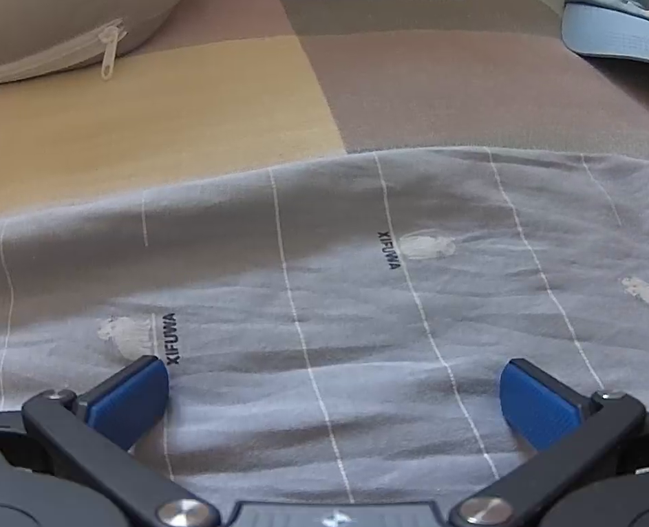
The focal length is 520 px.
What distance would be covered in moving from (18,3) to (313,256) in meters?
0.232

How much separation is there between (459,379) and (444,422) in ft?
0.052

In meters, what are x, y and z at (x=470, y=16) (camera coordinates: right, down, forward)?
(0.111, -0.189, 0.349)

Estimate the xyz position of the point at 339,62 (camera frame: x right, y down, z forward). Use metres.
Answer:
(0.008, -0.115, 0.278)

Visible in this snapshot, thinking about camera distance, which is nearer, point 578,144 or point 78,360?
point 78,360

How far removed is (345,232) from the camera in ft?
0.627

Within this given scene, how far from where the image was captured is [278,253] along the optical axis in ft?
0.609

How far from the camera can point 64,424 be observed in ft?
0.265

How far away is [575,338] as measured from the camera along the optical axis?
0.165 metres

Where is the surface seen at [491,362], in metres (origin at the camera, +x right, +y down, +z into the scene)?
(0.054, 0.032, 0.158)

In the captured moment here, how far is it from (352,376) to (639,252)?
0.140 meters

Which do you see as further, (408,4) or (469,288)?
(408,4)

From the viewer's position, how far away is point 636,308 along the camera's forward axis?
0.174 m

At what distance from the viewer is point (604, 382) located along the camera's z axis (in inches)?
6.03

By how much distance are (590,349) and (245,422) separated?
11.9cm

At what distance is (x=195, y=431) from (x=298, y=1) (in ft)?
1.036

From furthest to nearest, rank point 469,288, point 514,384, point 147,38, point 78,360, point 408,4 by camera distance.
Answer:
point 408,4
point 147,38
point 469,288
point 78,360
point 514,384

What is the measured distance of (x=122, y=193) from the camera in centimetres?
18.4

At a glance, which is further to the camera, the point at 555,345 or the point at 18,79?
the point at 18,79

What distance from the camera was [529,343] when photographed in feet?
0.536

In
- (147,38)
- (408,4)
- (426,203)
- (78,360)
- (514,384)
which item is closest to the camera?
(514,384)

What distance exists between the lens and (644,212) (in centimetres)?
21.3

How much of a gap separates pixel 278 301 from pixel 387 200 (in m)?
0.060
